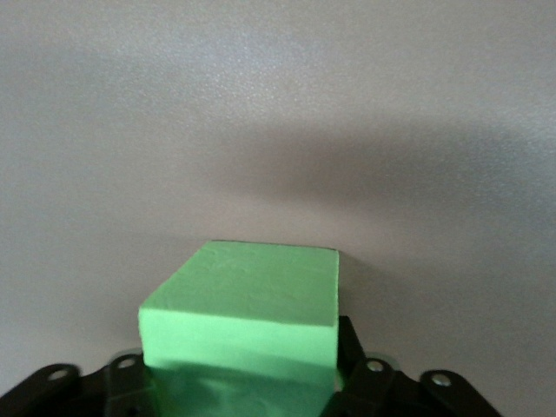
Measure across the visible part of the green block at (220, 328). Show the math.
True span ≈ 5.9 cm
Edges: (140, 328), (337, 330)
Span in pixels = √((337 − 140)² + (330 − 328)²) = 197 px
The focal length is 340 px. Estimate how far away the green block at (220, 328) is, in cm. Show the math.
Depth = focal length × true span / span in pixels = 340 × 5.9 / 197 = 10.2 cm
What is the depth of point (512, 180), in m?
0.134
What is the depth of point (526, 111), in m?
0.127
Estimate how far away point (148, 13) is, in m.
0.136
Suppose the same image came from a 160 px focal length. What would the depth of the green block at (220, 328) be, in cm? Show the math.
Depth = focal length × true span / span in pixels = 160 × 5.9 / 197 = 4.8 cm
